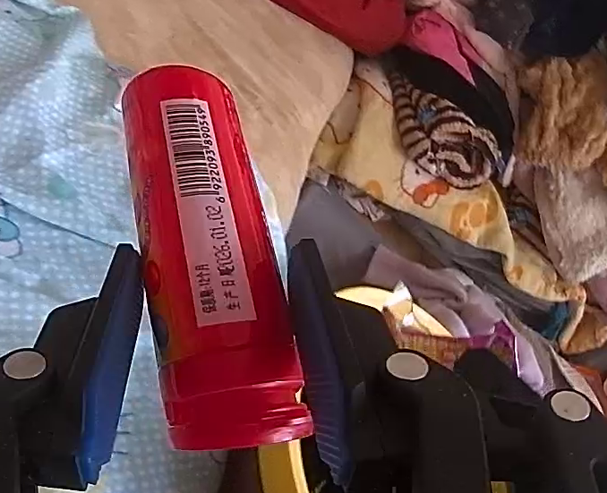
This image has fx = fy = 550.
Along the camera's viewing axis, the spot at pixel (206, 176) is 12.2cm out.
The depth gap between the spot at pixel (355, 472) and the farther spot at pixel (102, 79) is 29.2cm.
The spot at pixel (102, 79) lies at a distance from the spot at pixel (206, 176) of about 29.2cm.
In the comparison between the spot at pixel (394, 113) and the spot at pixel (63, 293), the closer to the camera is the spot at pixel (63, 293).
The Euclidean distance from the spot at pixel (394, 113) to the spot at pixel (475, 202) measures 22.1cm.
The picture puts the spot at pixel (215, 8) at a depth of 61.4cm.
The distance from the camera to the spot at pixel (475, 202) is 95.6cm.
